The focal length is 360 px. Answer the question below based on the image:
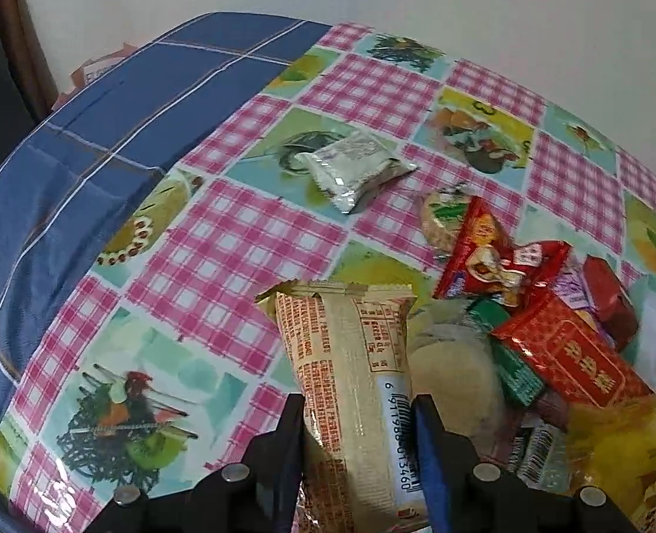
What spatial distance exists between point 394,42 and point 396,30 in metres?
0.041

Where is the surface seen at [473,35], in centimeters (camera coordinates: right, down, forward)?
(18.1, -31.3, 38.0)

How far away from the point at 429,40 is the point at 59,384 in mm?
552

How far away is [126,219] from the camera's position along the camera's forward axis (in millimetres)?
270

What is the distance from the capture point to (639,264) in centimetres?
27.5

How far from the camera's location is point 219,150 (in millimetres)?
313

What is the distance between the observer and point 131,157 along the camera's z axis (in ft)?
1.018

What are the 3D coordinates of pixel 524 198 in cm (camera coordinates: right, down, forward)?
(18.2, -7.0, 30.2)

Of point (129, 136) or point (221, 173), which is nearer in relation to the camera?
point (221, 173)

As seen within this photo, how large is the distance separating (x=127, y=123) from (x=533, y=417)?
0.464 metres

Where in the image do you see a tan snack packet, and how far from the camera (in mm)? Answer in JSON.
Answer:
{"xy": [352, 379], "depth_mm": 102}

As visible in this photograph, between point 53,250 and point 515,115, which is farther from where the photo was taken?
point 515,115

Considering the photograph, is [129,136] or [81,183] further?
[129,136]

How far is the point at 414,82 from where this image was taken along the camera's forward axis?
37.6 cm

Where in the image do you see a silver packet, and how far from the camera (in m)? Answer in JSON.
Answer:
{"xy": [355, 170], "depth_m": 0.280}

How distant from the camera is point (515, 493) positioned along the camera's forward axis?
5.9 cm

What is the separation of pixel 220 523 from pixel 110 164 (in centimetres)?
35.3

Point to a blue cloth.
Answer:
(63,143)

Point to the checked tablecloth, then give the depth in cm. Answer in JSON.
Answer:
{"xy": [216, 255], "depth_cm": 25.5}

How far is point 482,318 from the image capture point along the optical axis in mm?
213

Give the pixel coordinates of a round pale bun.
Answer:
(453, 379)

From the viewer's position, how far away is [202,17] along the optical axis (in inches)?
20.27
